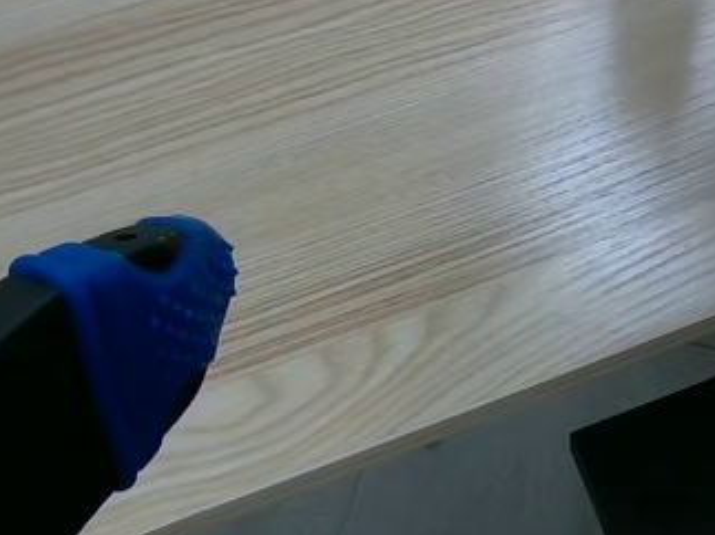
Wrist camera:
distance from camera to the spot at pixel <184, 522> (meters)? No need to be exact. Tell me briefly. 0.26 m or so.
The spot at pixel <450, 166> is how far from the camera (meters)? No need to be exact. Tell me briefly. Maybe 0.29 m.
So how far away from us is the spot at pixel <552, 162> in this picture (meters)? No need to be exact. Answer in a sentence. The depth is 0.28 m.
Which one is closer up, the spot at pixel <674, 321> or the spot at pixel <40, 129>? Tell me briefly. Looks like the spot at pixel <674, 321>.
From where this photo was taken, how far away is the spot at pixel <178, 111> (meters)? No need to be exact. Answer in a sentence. It's 0.32 m away.
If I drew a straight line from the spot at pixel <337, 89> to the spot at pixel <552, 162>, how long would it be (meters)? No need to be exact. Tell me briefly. Estimated: 0.08 m.
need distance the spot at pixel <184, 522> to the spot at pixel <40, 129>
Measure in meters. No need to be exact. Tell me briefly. Around 0.16 m, point to point.
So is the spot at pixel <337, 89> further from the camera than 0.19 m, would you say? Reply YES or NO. YES.
